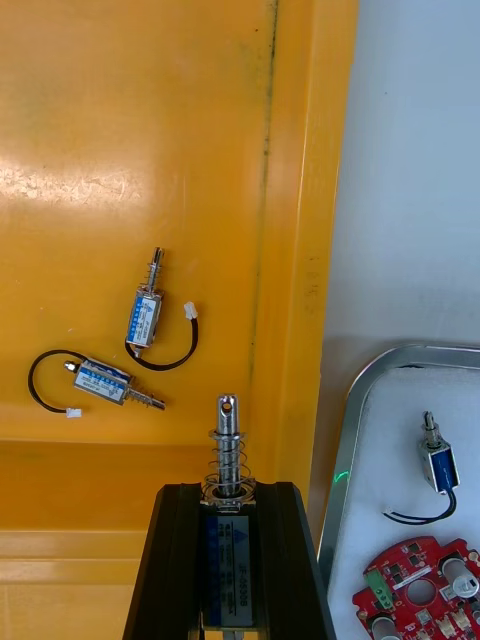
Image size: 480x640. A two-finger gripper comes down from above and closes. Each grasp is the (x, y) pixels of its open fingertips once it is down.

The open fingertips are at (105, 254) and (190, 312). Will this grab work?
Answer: No

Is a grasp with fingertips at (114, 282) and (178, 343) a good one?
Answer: Yes

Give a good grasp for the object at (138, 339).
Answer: [[117, 287], [183, 301]]

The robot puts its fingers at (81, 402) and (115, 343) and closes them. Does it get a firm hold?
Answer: Yes

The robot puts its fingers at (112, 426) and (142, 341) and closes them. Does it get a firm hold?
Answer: No

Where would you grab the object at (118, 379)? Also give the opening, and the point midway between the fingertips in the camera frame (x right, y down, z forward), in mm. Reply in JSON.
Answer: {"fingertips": [[113, 412], [137, 356]], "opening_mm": 37, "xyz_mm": [-61, 43, 227]}

